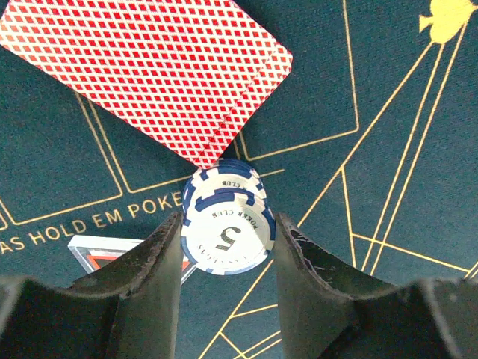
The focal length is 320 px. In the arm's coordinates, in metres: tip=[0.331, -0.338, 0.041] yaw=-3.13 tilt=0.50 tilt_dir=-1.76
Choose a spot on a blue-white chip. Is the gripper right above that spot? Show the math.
Blue-white chip: pixel (228, 231)
Where the gripper would land: (230, 218)
Gap right in the image ≈ -0.002 m
Gap up in the image ≈ 0.003 m
Image right, in the arm's axes = (cos(yaw), sin(yaw)) = (cos(-3.13), sin(-3.13)) = (-1.000, -0.012)
Image up, in the arm's axes = (-sin(yaw), cos(yaw)) = (0.012, -1.000)
Move = gap right × image right + gap up × image up = -0.002 × (-1.000, -0.012) + 0.003 × (0.012, -1.000) = (0.002, -0.003) m
Target = tip + move = (0.331, -0.338) + (0.002, -0.003) = (0.333, -0.341) m
Length of the move = √(0.002² + (-0.003)²) = 0.004 m
Lined up (within 0.02 m)? 0.004 < 0.02, so yes
